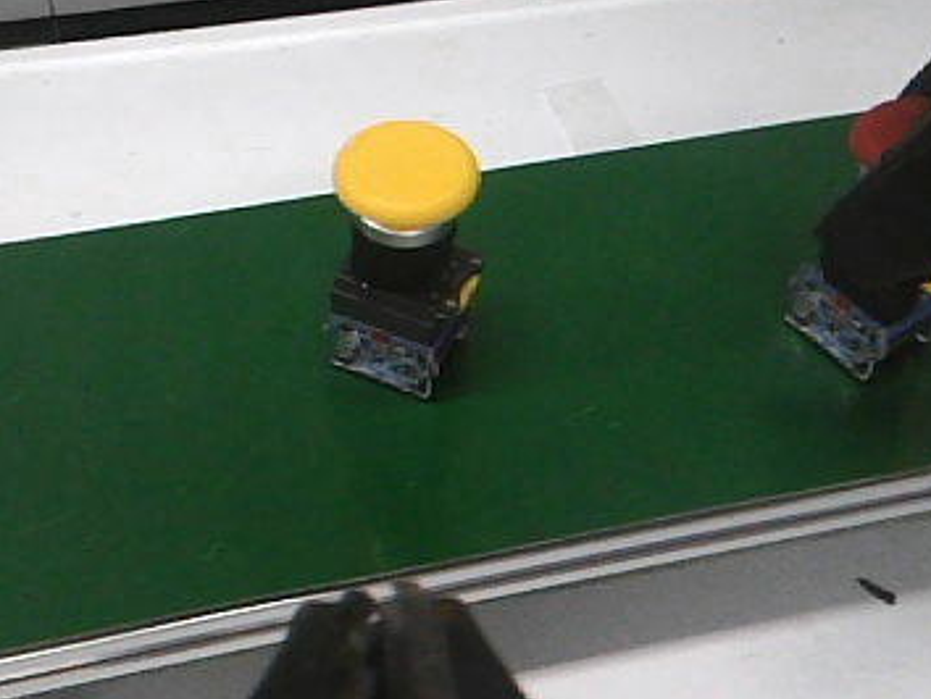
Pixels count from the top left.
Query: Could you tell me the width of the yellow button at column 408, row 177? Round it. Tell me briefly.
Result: It's about 4 cm across.
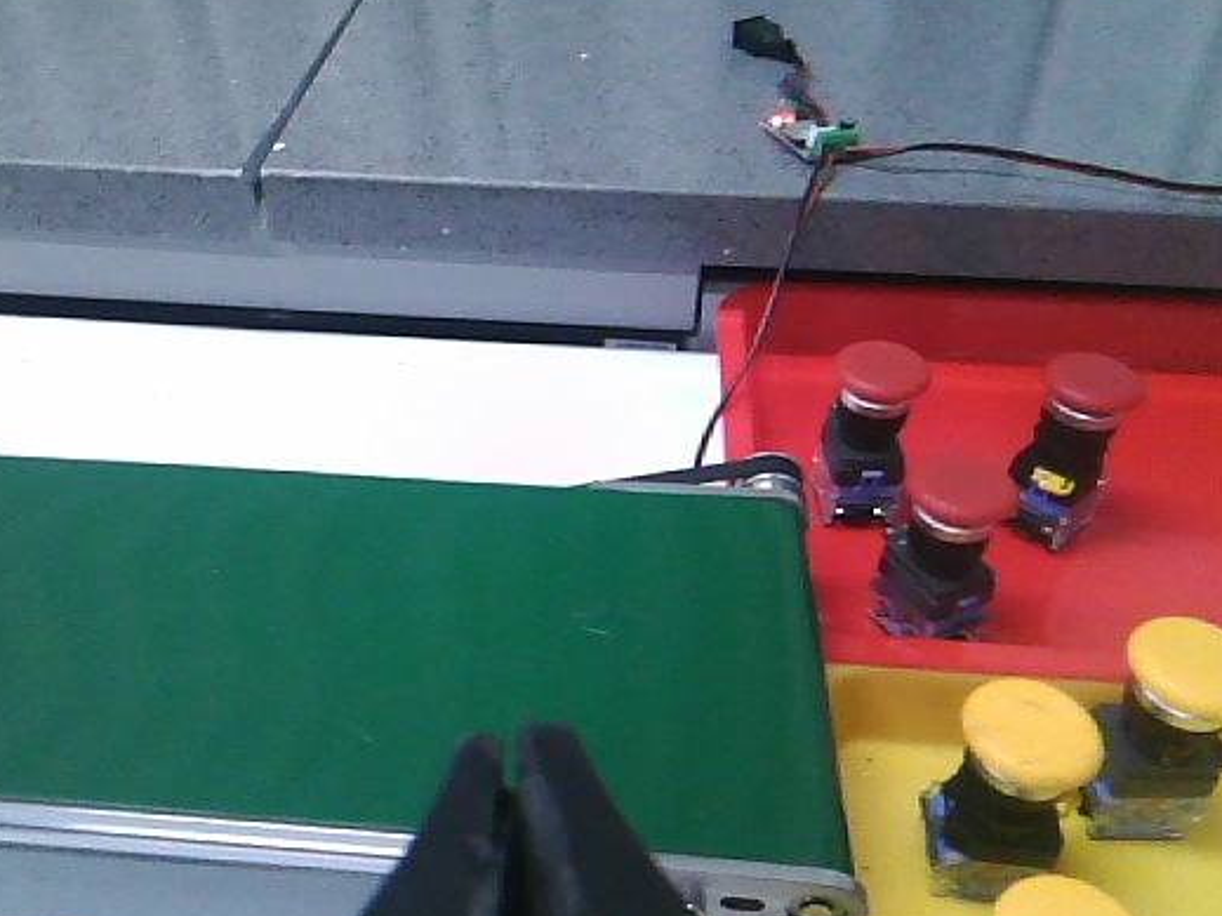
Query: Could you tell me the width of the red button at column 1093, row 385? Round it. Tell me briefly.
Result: It's about 3 cm across.
